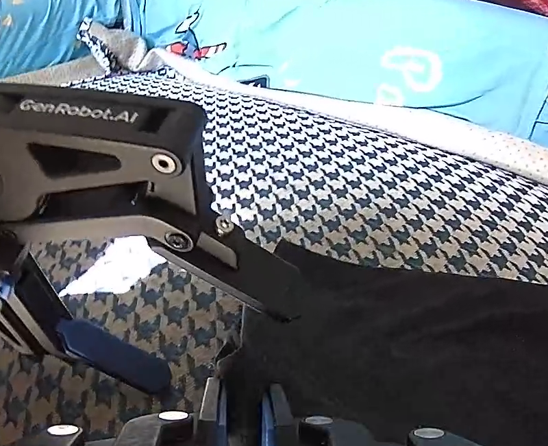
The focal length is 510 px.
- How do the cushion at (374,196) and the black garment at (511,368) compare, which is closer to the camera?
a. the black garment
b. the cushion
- a. the black garment
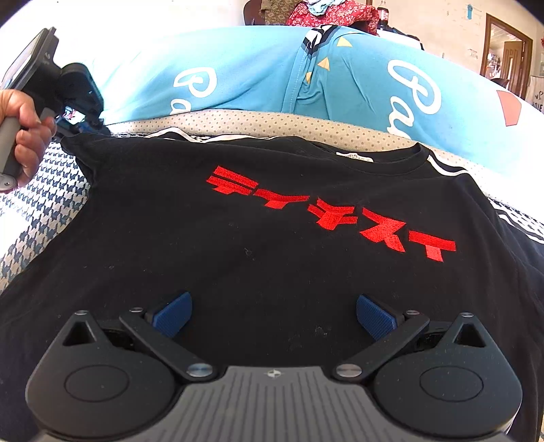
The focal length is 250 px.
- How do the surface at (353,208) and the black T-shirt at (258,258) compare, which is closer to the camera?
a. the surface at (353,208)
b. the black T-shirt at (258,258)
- b. the black T-shirt at (258,258)
